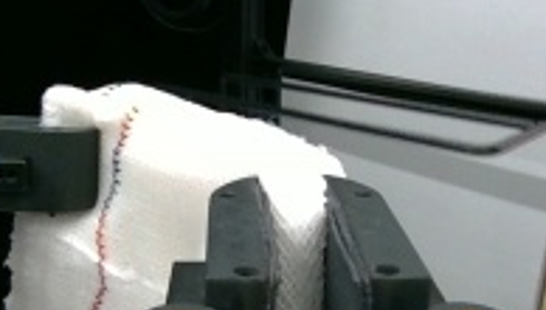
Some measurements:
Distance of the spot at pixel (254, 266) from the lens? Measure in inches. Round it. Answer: The camera is 3 inches from the spot at pixel (254, 266).
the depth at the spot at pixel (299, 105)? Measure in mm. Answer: About 1851 millimeters.
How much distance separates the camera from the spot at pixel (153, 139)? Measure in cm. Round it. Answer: It's roughly 16 centimeters from the lens.
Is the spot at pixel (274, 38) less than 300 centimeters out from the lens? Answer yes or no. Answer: Yes
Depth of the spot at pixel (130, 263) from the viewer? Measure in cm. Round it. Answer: Around 16 centimeters.
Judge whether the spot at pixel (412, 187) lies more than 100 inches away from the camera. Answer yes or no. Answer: No
